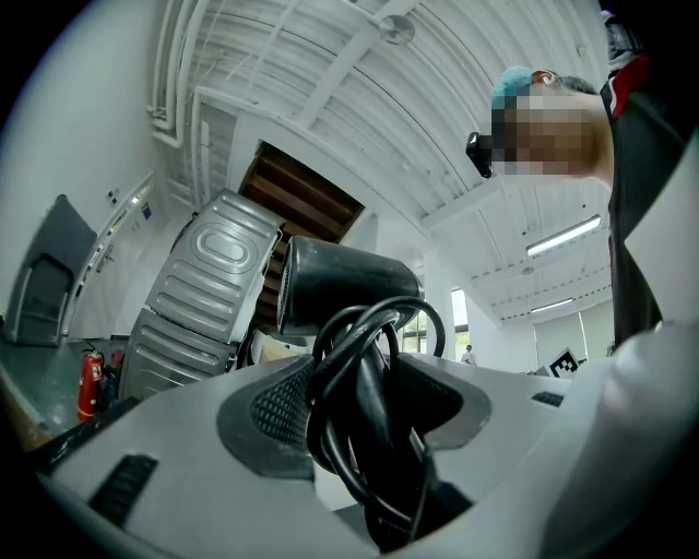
Guess how far the surface at <366, 215> is from the lens.
1. 3.8 m 2. 7.7 m 3. 1.9 m
3.
How far away does the surface at <284, 140> sit from the point where this was shot?
1. 1.1 m 2. 3.8 m 3. 2.1 m 4. 7.2 m
1.
Judging from the image, how far is the surface at <286, 186> from the surface at <332, 260>?
1. 1.9 m 2. 1.1 m 3. 0.7 m
1.
Give the depth of the surface at <332, 260> relative to the camera. Round it.
0.1 m
The surface at <284, 140> and the surface at <222, 171>: distance?
1. 2.2 m 2. 4.8 m 3. 1.0 m
3.
Tell me the distance from the viewpoint to the surface at <222, 171>.
1. 1.5 m 2. 2.8 m
1.
